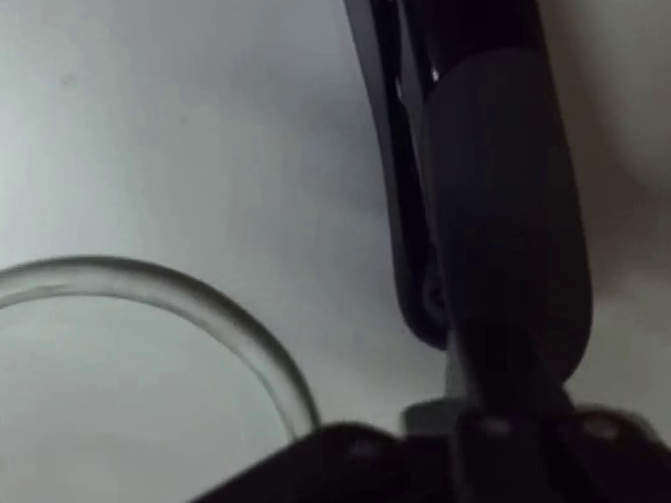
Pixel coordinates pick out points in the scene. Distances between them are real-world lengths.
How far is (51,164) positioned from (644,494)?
0.187 m

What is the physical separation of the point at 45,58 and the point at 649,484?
7.40 inches

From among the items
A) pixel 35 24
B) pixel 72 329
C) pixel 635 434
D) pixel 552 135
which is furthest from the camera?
pixel 72 329

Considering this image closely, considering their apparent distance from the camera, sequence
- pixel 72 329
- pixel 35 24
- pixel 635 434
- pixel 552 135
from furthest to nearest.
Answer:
pixel 72 329 → pixel 35 24 → pixel 552 135 → pixel 635 434

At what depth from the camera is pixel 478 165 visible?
0.207m

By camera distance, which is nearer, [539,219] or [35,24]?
[539,219]

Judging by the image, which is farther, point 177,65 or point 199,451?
point 199,451

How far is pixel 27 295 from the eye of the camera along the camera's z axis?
253mm

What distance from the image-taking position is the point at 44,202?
25.1cm

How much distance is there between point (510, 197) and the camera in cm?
21.0

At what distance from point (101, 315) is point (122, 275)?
0.014 meters

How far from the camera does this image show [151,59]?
24.5cm

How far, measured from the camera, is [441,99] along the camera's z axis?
205 millimetres

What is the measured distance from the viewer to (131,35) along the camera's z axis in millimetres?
242

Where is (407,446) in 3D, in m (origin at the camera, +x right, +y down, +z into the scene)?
(0.010, 0.027, 0.129)

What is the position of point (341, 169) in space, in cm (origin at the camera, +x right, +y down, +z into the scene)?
(0.2, -2.3, 26.2)

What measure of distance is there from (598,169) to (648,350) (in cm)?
6.2

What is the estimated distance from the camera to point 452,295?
0.218m

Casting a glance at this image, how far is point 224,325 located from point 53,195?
0.192ft

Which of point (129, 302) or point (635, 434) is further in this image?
point (129, 302)

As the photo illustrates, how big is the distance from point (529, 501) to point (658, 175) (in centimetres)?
19.8

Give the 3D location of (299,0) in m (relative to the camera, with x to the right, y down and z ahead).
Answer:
(-0.010, -0.065, 0.247)

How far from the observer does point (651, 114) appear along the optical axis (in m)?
0.273
